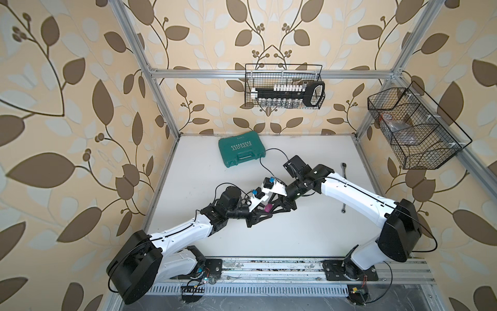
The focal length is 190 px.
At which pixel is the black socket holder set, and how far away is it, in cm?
(280, 96), 85.1 cm
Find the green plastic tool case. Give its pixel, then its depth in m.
(239, 148), 1.096 m
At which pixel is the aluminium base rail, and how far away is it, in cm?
(414, 277), 73.6 cm
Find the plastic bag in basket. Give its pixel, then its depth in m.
(403, 133), 0.711 m
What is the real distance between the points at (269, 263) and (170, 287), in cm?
38.4
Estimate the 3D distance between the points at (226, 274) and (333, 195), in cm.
52.2
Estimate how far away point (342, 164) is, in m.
1.064
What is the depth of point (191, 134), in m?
1.266
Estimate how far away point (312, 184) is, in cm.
57.8
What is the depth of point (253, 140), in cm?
114.3
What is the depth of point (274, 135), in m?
1.252
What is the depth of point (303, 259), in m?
0.770
